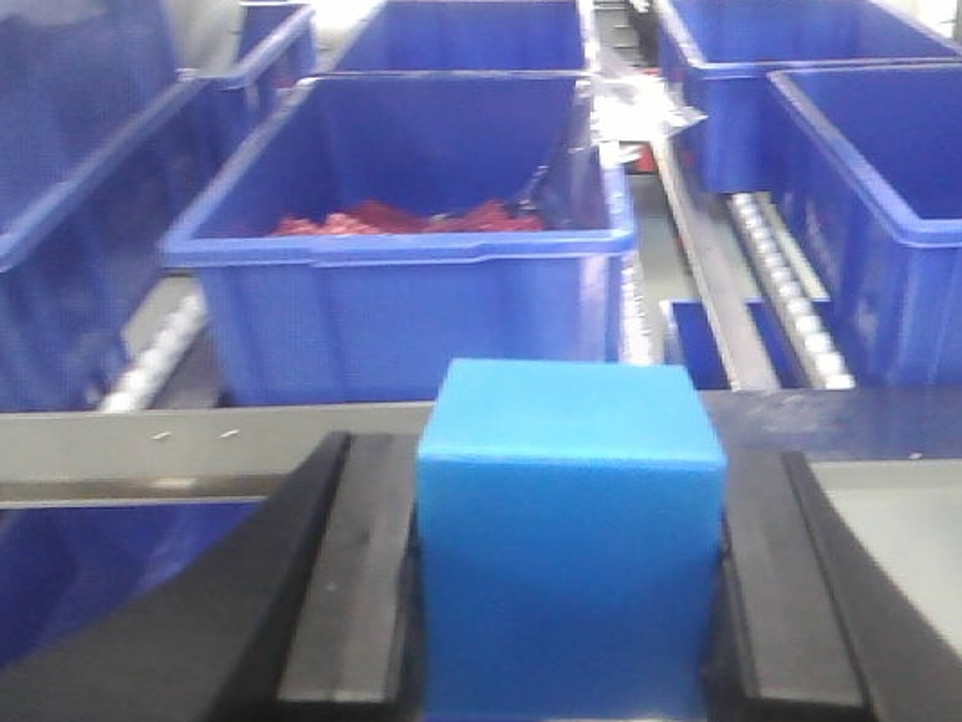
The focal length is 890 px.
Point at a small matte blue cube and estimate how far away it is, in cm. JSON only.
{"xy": [573, 533], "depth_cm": 9.9}
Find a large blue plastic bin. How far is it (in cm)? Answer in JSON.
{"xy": [401, 307], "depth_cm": 68.4}
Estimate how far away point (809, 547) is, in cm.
9.5
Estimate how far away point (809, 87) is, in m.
0.99
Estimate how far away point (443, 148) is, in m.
1.14
